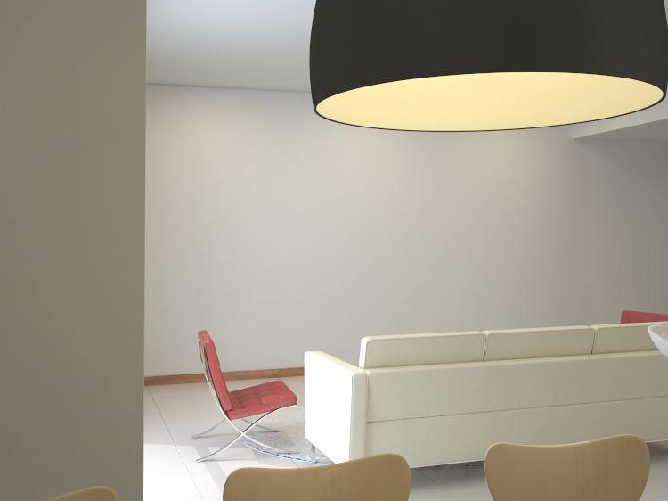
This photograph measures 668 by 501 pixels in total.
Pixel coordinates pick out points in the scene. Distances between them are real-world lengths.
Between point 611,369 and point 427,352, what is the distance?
126 cm

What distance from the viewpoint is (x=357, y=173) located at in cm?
909

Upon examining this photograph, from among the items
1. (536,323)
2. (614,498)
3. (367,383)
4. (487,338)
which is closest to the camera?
(614,498)

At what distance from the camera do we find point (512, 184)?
9719 millimetres

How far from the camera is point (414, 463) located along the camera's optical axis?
477 centimetres

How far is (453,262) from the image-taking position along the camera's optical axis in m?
9.47

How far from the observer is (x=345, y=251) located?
905 cm

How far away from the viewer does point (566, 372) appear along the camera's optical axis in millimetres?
4973

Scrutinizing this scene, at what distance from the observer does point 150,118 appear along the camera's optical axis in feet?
27.4

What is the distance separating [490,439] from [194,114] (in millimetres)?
5090

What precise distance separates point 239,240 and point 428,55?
769cm

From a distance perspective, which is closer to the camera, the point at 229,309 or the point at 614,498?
the point at 614,498

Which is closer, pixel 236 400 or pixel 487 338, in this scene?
pixel 487 338

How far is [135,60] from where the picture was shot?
2.65 meters

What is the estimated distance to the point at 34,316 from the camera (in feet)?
8.41

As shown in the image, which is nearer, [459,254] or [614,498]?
[614,498]

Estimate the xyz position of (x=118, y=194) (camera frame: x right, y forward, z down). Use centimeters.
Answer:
(-72, 264, -19)

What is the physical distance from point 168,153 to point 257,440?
3645mm

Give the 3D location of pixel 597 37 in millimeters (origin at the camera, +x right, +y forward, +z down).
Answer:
(361, 1059, -291)

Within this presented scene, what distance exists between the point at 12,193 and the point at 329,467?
1322 millimetres

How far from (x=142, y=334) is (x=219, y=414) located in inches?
176

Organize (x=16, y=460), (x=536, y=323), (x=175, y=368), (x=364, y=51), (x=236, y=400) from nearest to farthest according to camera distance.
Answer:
(x=364, y=51) → (x=16, y=460) → (x=236, y=400) → (x=175, y=368) → (x=536, y=323)

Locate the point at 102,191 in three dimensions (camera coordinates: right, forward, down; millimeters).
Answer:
(-770, 2622, -198)
